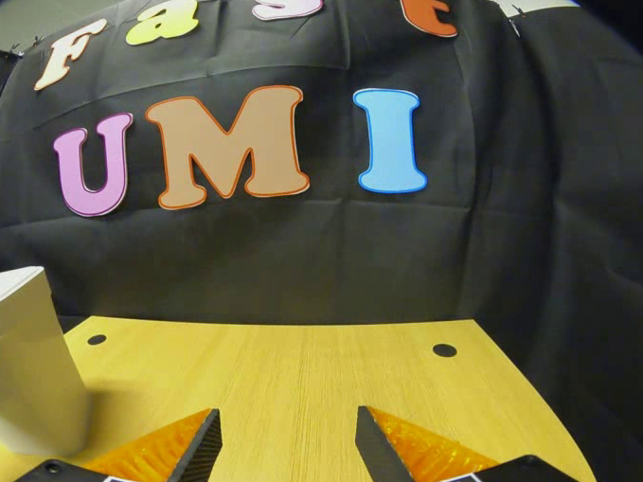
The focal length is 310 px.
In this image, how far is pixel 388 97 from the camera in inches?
26.71

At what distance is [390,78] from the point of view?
2.209 feet

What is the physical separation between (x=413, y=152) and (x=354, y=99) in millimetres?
195

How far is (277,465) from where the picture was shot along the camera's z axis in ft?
0.971

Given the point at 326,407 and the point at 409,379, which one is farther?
the point at 409,379

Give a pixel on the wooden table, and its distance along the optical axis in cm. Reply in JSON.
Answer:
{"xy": [291, 380], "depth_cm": 50.4}

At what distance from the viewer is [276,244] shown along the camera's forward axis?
0.723 meters

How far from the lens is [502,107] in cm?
68.6

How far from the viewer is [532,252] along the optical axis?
2.468 feet

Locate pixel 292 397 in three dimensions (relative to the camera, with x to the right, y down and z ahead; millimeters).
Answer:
(-44, 289, 453)

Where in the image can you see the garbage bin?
[10, 369]

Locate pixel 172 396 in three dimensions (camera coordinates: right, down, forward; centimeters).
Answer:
(-25.4, 29.3, 42.6)

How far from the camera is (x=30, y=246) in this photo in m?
0.670

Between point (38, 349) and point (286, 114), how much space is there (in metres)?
0.701

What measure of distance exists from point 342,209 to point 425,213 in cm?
20.2

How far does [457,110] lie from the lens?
27.08 inches

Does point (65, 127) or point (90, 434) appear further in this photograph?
point (65, 127)

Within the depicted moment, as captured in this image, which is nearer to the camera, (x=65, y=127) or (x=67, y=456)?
(x=67, y=456)

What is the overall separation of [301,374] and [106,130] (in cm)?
83.8
